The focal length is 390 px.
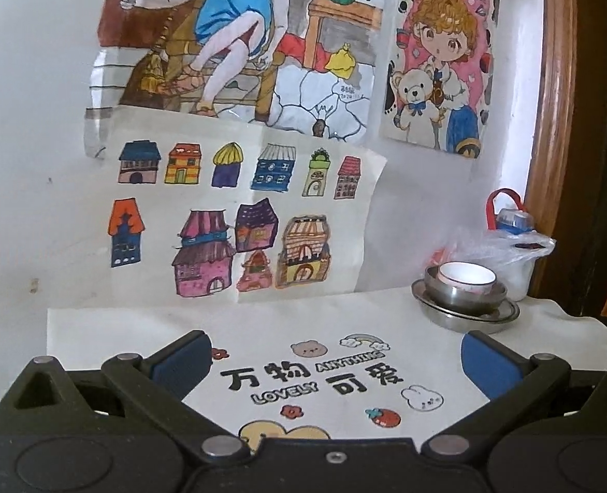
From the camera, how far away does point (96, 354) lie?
13.08 inches

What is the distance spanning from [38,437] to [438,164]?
657mm

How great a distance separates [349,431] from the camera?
290 mm

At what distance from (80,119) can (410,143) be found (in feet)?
1.54

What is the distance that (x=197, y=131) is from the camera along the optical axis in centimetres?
42.3

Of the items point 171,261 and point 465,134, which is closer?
point 171,261

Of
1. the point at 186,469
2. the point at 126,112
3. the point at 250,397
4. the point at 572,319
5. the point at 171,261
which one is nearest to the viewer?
the point at 186,469

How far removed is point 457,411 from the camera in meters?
0.32

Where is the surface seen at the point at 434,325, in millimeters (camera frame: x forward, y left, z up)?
(508, -180, -111)

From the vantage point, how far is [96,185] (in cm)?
38.5

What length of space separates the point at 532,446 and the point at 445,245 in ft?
2.02

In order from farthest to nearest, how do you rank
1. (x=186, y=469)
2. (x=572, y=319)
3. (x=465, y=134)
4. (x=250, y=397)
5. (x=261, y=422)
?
1. (x=465, y=134)
2. (x=572, y=319)
3. (x=250, y=397)
4. (x=261, y=422)
5. (x=186, y=469)

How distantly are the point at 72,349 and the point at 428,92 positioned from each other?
0.61 metres

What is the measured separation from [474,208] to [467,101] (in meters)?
0.21

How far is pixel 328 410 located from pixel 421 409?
0.290 feet

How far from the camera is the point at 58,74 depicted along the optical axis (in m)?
0.33

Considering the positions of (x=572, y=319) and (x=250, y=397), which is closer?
(x=250, y=397)

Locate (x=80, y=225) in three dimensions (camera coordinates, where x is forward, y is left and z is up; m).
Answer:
(0.387, 0.254, 0.023)

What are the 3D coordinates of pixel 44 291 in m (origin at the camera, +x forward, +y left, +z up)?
(0.383, 0.308, -0.054)

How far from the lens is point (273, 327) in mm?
454

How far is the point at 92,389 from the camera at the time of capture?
8.4 centimetres

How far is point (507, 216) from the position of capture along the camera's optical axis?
61.2cm

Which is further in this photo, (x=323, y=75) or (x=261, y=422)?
(x=323, y=75)
